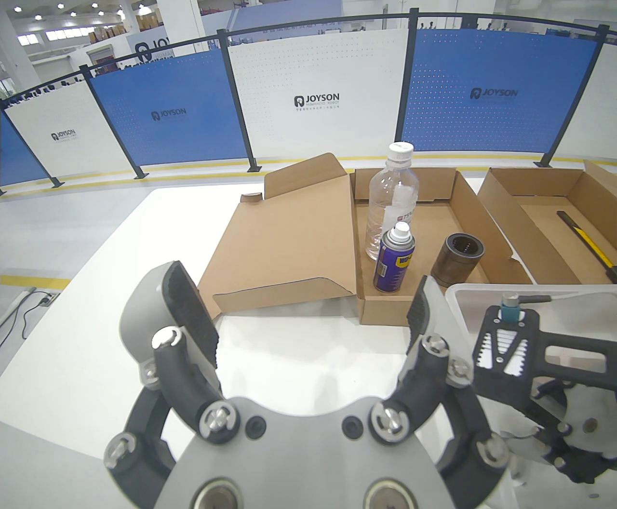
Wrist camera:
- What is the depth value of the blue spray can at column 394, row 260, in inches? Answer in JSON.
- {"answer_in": 11.9}
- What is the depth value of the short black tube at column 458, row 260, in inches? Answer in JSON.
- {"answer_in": 12.1}
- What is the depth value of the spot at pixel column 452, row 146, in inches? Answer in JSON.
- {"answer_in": 84.8}
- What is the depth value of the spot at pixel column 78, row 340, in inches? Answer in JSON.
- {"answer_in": 14.0}
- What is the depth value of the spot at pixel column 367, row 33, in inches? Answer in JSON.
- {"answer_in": 64.8}
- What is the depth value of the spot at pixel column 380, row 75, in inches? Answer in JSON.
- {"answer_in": 72.2}
